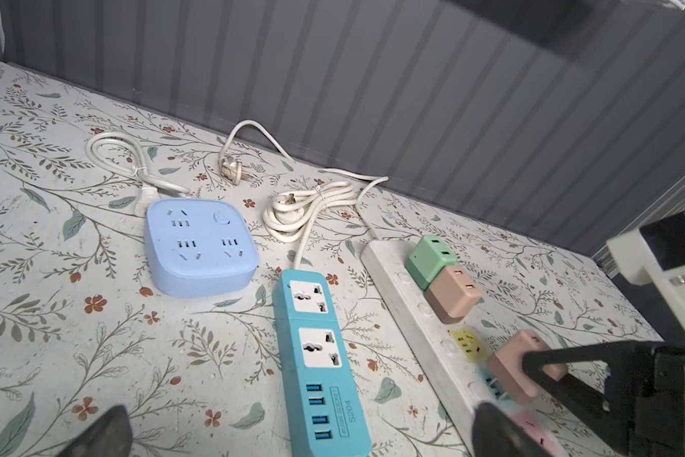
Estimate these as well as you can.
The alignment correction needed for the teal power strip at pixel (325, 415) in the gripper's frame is 0.8 in right and 5.4 in down.
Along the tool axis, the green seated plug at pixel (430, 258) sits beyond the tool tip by 10.2 in.
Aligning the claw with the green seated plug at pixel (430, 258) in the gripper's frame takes 5.8 in right and 4.3 in down.
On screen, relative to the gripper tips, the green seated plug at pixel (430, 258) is higher.
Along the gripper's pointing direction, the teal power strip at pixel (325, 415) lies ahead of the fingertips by 4.1 in.
